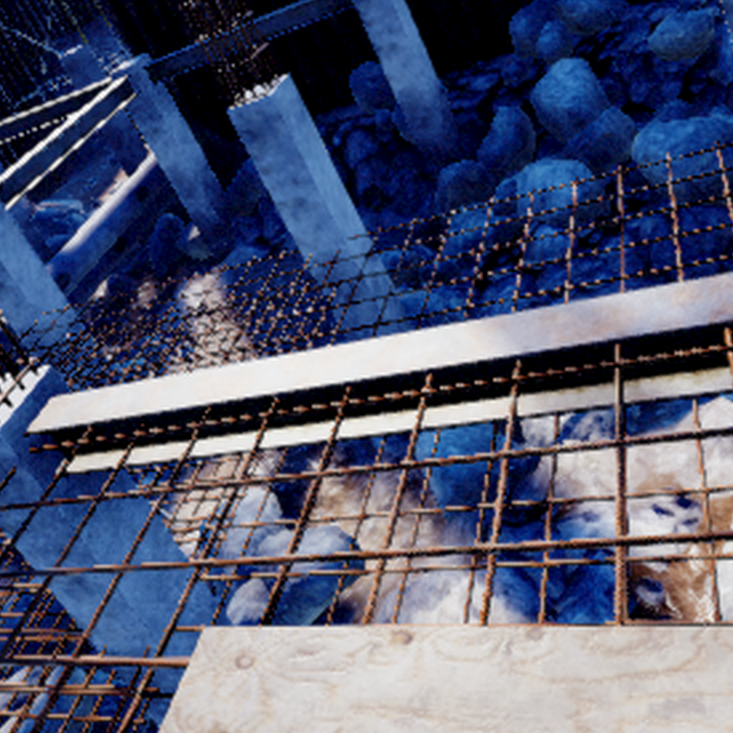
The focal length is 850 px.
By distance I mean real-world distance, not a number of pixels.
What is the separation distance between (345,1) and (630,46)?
182 inches

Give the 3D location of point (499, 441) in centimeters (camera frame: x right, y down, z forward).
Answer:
(136, 68, 939)

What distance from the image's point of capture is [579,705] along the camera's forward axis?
2.67m

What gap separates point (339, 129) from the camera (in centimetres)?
1587

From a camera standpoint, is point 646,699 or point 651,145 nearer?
point 646,699

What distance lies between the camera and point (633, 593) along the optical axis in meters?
6.99

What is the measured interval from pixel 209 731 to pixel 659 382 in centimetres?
235

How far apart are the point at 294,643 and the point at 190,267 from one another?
15233mm

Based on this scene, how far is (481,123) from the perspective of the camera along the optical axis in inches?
565

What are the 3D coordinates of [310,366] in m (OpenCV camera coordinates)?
(-0.31, -0.03, 4.63)

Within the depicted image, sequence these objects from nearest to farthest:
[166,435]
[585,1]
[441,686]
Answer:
[441,686] < [166,435] < [585,1]

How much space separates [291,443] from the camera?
4807mm

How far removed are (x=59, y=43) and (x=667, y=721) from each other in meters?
34.7

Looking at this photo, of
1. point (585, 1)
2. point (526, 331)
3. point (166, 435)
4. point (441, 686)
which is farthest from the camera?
point (585, 1)

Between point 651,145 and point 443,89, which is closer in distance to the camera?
point 651,145

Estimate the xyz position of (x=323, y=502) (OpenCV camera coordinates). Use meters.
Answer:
(-0.57, 1.58, 11.27)

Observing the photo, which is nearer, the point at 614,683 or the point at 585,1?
the point at 614,683

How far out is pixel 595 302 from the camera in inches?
160

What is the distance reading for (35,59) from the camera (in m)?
30.7

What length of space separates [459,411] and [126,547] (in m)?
2.87

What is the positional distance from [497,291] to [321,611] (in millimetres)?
4705

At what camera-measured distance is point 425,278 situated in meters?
12.7

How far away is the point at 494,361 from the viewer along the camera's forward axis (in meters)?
4.06
